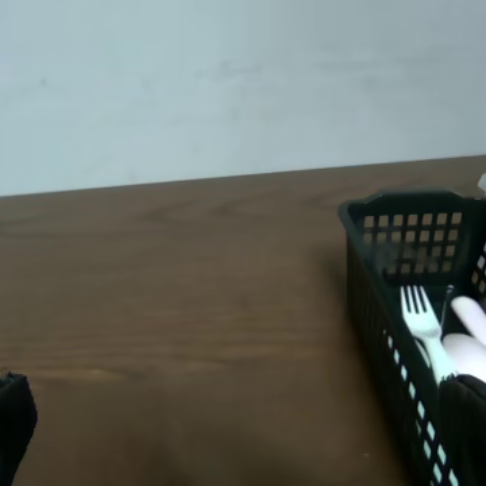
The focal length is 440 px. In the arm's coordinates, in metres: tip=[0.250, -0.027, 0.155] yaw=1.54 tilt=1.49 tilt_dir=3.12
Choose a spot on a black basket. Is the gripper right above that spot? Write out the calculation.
Black basket: pixel (434, 240)
Going straight down, the gripper lands: below the image
Error right in the image ≈ 0.165 m
Error up in the image ≈ 0.252 m
Image right, in the arm's axes = (cos(yaw), sin(yaw)) = (cos(1.54), sin(1.54)) = (0.031, 1.000)
Image up, in the arm's axes = (-sin(yaw), cos(yaw)) = (-1.000, 0.031)
Move = error right * image right + error up * image up = 0.165 * (0.031, 1.000) + 0.252 * (-1.000, 0.031) = (-0.247, 0.173) m
New position = tip + move = (0.250, -0.027) + (-0.247, 0.173) = (0.003, 0.146) m
Distance to move = sqrt((-0.247)^2 + 0.173^2) = 0.302 m
Lined up (within 0.02 m)? 0.302 >= 0.02, so no
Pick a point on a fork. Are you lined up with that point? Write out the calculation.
Fork: pixel (419, 315)
Going straight down, the gripper lands: below the image
Error right in the image ≈ 0.141 m
Error up in the image ≈ 0.199 m
Image right, in the arm's axes = (cos(yaw), sin(yaw)) = (cos(1.54), sin(1.54)) = (0.031, 1.000)
Image up, in the arm's axes = (-sin(yaw), cos(yaw)) = (-1.000, 0.031)
Move = error right * image right + error up * image up = 0.141 * (0.031, 1.000) + 0.199 * (-1.000, 0.031) = (-0.195, 0.147) m
New position = tip + move = (0.250, -0.027) + (-0.195, 0.147) = (0.055, 0.120) m
Distance to move = sqrt((-0.195)^2 + 0.147^2) = 0.244 m
Lined up (within 0.02 m)? 0.244 >= 0.02, so no
